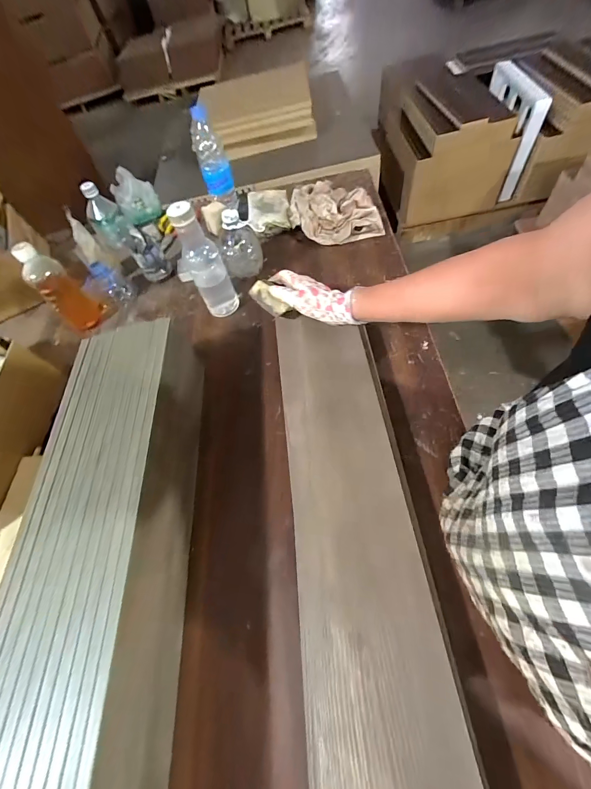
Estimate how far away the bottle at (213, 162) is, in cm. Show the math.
Edge pixels: (196, 102), (233, 208)
Actual size ≈ 27.3 cm
Apparent size = √((233 − 196)² + (208 − 102)²) = 112 px
Focal length ≈ 310 px
Depth = focal length × actual size ÷ apparent size = 310 × 27.3 ÷ 112 = 75.6 cm
